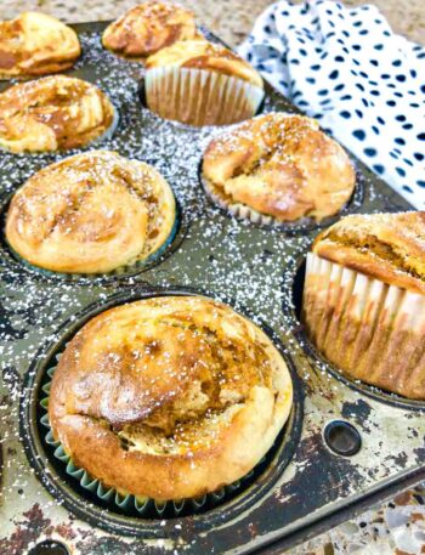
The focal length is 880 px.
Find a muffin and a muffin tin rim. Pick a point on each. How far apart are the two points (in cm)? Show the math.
Muffin: at (168, 396), depth ≈ 25.0 cm
Muffin tin rim: at (119, 519), depth ≈ 24.0 cm
Difference in the image plane ≈ 3.4 cm
Depth difference = 25.0 − 24.0 = 1.0 cm
Straight-line distance = √(difference in the image plane² + depth difference²) = √(3.4² + 1.0²) = 3.5 cm
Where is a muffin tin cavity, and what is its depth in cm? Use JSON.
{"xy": [113, 500], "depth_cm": 25.1}
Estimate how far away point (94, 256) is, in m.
0.304
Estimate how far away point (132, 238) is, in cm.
30.8
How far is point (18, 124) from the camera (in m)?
0.349
